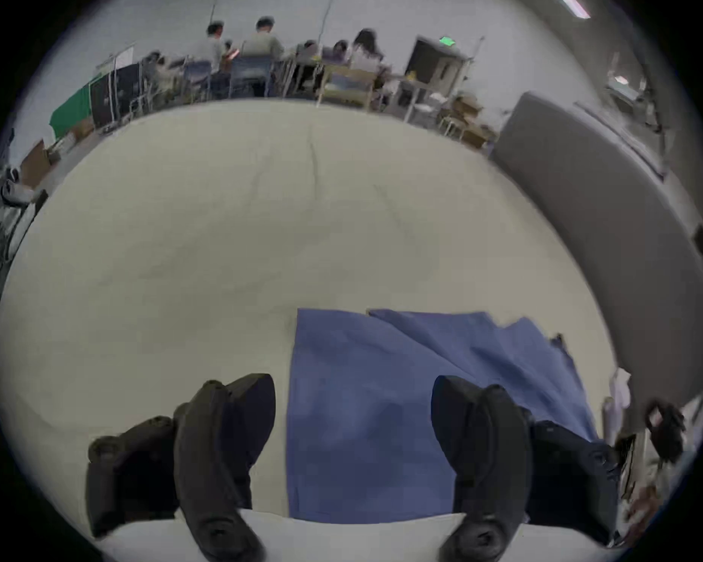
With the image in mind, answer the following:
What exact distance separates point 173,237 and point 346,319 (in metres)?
0.24

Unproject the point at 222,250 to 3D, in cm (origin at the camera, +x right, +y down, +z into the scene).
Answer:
(-15.0, -3.6, 22.1)

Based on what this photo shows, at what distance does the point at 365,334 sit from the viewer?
20.4 centimetres

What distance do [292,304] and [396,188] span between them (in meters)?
0.31

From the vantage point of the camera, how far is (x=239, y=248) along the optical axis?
0.23 meters

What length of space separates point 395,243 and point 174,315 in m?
0.28

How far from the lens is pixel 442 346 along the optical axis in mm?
214

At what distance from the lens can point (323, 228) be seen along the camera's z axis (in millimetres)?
277

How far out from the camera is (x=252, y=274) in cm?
21.4

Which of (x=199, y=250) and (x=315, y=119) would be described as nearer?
(x=199, y=250)

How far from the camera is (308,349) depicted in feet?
0.60

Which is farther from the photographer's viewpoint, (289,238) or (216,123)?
(216,123)

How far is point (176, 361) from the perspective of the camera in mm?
143

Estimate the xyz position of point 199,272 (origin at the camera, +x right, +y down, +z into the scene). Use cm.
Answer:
(-16.6, -1.0, 19.8)

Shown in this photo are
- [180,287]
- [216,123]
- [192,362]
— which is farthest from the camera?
[216,123]

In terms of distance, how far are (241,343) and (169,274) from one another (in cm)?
12.5

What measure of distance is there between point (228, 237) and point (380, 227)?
20.8cm

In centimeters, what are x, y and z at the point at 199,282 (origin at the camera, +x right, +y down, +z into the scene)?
(-16.1, 0.1, 19.2)

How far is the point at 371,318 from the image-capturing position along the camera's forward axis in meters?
0.22

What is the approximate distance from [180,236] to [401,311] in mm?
289

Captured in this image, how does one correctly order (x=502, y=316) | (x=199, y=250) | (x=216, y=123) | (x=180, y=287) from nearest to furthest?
(x=180, y=287), (x=199, y=250), (x=502, y=316), (x=216, y=123)

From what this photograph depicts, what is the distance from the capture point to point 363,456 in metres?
0.14

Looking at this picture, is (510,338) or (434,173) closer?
(510,338)
